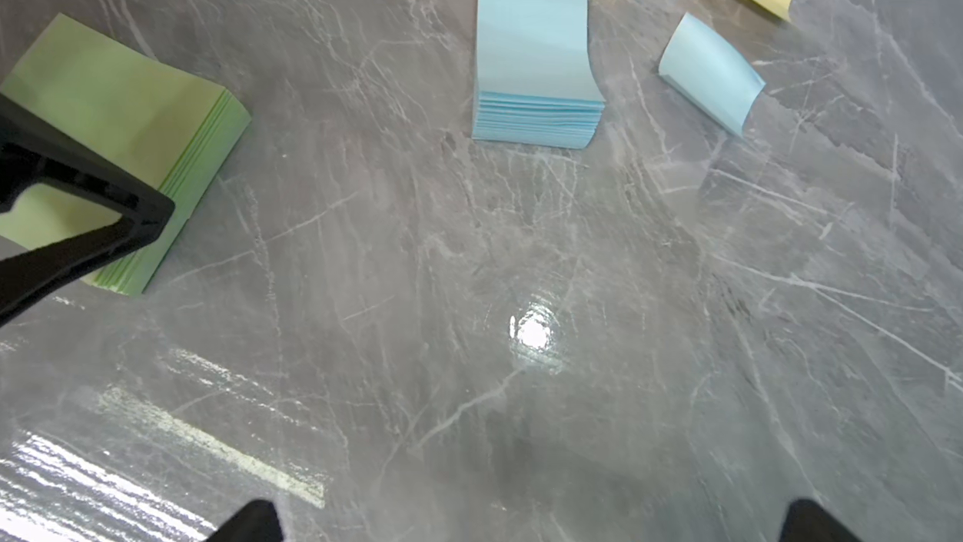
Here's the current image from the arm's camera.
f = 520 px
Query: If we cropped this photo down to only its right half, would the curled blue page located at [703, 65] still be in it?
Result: yes
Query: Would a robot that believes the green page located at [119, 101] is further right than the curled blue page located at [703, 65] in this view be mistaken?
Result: yes
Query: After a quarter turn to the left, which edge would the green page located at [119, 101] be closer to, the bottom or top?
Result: bottom
